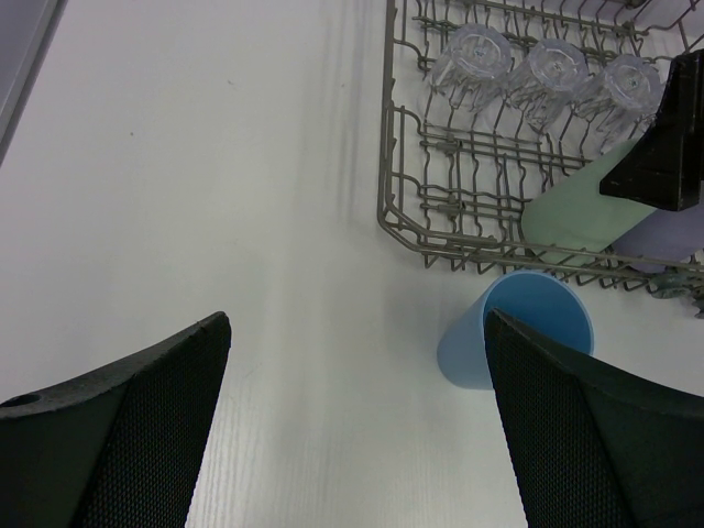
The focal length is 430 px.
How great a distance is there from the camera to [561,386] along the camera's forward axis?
0.09 m

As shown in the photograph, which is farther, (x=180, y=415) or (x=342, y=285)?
(x=342, y=285)

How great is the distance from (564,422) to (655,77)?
1.724 ft

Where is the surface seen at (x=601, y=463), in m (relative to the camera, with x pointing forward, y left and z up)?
(0.076, -0.044, -0.035)

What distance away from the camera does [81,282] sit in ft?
1.27

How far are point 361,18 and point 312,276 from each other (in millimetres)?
359

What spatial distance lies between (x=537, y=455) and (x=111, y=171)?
1.502ft

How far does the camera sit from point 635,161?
325mm

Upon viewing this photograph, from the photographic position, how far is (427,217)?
45.7 cm

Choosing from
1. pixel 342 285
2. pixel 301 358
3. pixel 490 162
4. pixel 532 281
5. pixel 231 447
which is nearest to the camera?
pixel 532 281

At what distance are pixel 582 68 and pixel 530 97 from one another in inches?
2.28

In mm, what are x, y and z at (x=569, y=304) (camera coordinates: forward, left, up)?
(317, -156, -28)

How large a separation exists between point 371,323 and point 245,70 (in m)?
0.33

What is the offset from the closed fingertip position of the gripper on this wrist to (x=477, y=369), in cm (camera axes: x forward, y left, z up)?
(17.4, -9.2, -5.9)

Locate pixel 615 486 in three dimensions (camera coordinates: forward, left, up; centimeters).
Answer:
(7.2, -4.4, -3.8)

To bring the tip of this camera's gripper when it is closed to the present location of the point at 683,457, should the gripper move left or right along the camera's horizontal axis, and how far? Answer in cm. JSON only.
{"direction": "right", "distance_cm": 4.5}

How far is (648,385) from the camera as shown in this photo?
3.31 inches

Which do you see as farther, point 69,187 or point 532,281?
point 69,187

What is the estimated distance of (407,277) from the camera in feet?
1.44

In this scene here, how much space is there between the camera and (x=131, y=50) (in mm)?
482

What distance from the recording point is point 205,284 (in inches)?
15.92

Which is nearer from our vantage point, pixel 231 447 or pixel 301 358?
pixel 231 447

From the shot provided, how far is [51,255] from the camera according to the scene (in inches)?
15.40

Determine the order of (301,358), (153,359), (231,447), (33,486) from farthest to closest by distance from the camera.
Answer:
1. (301,358)
2. (231,447)
3. (153,359)
4. (33,486)

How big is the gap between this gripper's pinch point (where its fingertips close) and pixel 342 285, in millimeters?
276

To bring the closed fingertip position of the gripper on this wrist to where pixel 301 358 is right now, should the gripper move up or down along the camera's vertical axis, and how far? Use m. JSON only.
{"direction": "down", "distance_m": 0.066}

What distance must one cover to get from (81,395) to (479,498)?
1.257 ft
